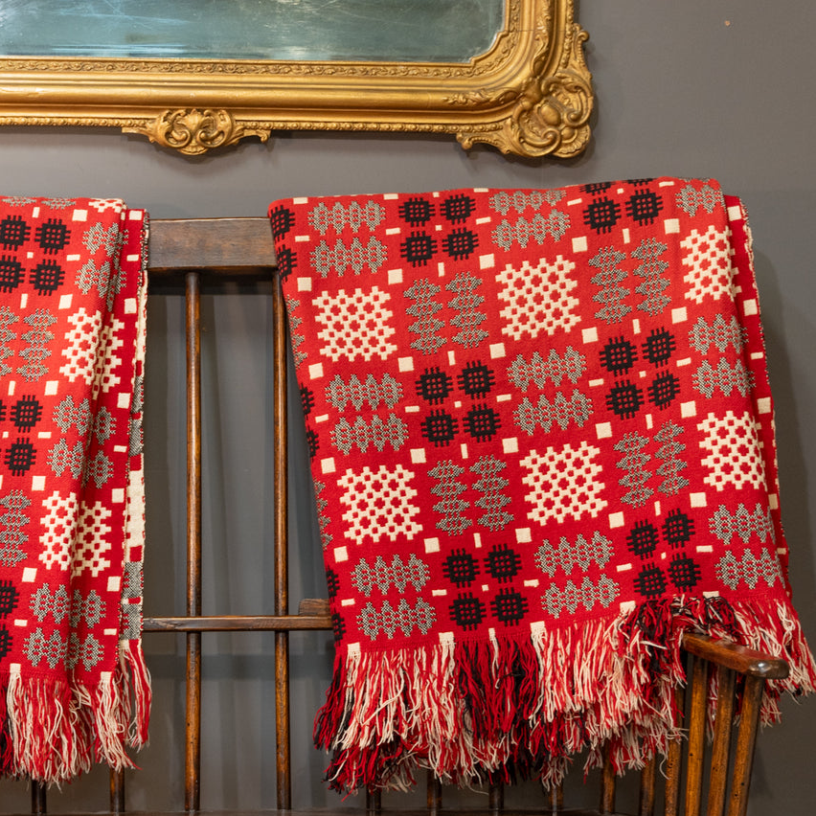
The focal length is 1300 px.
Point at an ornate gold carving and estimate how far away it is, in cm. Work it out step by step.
Pixel: (196, 130)
Endpoints: (122, 129), (270, 132)
Span in pixels = sqrt((270 - 122)^2 + (132 - 129)^2) = 148 px
True span ≈ 19.1 cm
Distance from the camera = focal length * true span / span in pixels = 1300 * 19.1 / 148 = 167.8 cm
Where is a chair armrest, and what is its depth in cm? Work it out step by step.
Pixel: (736, 658)
Endpoints: (684, 641), (789, 674)
Span in pixels = sqrt((789 - 684)^2 + (674 - 641)^2) = 110 px
True span ≈ 10.8 cm
Distance from the camera = focal length * true span / span in pixels = 1300 * 10.8 / 110 = 127.6 cm
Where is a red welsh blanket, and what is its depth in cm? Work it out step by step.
Pixel: (532, 465)
Endpoints: (532, 192), (532, 768)
Span in pixels = 768 - 192 = 576 px
True span ≈ 68.9 cm
Distance from the camera = focal length * true span / span in pixels = 1300 * 68.9 / 576 = 155.5 cm
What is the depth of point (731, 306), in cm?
152.6
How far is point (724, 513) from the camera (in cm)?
148.8
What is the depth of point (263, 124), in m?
1.69
